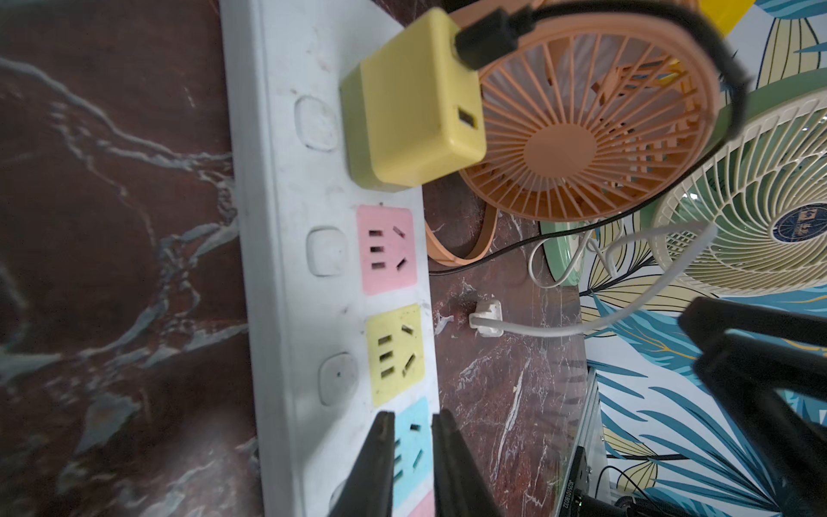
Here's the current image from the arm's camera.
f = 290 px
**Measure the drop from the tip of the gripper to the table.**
approximately 55 millimeters

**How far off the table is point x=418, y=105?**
approximately 66 millimeters

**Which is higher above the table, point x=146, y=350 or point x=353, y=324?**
point x=353, y=324

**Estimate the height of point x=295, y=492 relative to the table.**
approximately 29 millimeters

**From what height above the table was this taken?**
approximately 119 millimeters

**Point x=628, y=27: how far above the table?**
approximately 116 millimeters

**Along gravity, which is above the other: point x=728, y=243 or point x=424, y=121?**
point x=728, y=243

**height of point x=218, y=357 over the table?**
approximately 0 millimeters

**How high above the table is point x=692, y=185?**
approximately 153 millimeters

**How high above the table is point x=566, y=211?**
approximately 76 millimeters

